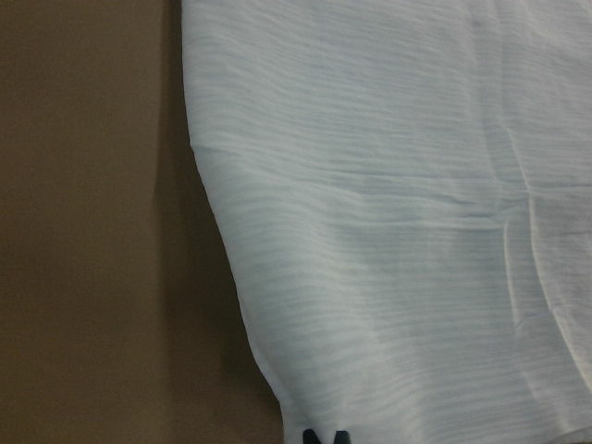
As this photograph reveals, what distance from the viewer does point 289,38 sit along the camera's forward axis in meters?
0.233

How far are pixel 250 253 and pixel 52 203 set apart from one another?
0.280ft

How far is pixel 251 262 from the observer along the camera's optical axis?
6.88 inches

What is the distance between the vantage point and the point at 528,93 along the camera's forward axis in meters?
0.297

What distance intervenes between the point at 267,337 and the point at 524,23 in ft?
0.983

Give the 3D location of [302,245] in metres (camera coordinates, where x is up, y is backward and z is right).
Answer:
(-0.009, -0.183, 0.002)

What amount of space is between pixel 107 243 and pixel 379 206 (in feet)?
0.448

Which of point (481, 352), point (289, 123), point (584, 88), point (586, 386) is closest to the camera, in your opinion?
point (289, 123)

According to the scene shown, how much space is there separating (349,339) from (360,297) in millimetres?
52

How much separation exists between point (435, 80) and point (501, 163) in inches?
2.69

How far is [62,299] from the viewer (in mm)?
174

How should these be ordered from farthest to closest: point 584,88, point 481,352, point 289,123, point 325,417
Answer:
point 584,88 → point 481,352 → point 289,123 → point 325,417

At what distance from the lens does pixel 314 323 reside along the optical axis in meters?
0.163

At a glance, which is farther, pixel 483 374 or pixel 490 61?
pixel 490 61

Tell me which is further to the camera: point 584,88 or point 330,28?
point 584,88

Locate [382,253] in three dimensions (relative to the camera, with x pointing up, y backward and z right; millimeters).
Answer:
(-16, -228, 46)

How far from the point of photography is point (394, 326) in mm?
223

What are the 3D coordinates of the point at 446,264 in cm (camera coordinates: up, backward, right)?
(-2.2, -24.4, 8.5)

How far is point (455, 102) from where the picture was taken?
0.886 ft

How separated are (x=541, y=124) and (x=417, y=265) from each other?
0.493 feet

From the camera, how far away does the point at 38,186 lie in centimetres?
17.8

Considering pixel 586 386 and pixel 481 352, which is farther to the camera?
pixel 586 386

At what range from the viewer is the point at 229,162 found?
195 mm
